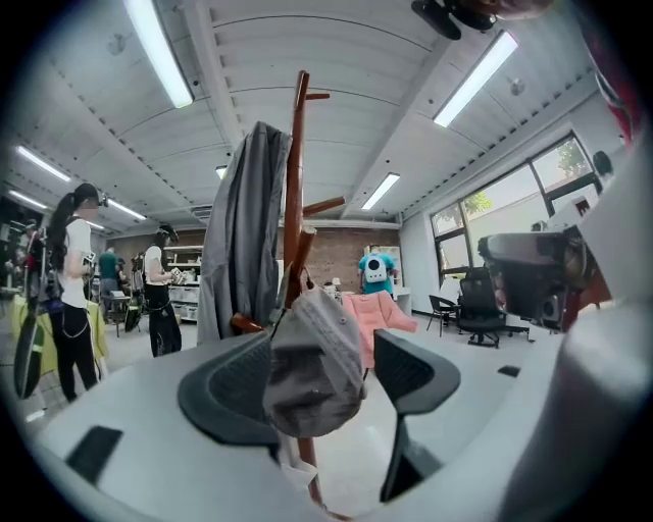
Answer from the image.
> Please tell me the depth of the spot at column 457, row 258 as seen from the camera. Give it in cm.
296.0 centimetres
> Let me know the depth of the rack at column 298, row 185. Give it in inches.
10.5 inches
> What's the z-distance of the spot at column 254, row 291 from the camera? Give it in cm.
25.2 centimetres
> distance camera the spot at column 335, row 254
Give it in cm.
403.1 centimetres
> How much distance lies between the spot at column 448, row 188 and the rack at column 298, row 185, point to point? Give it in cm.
375.7 centimetres
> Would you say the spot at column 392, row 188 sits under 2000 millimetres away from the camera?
no
